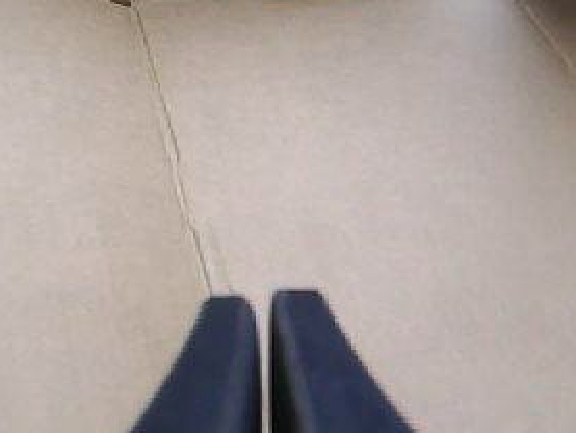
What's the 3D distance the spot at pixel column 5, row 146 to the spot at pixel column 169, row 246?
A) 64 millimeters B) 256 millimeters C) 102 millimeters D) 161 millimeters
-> A
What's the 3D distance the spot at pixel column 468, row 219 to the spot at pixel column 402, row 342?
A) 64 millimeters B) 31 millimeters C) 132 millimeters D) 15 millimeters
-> A
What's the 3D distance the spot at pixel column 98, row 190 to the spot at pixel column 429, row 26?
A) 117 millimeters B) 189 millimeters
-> B
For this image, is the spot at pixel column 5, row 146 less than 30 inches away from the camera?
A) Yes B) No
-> A
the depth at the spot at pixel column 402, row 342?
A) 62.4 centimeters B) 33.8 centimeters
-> B
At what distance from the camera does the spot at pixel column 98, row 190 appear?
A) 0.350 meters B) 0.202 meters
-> A
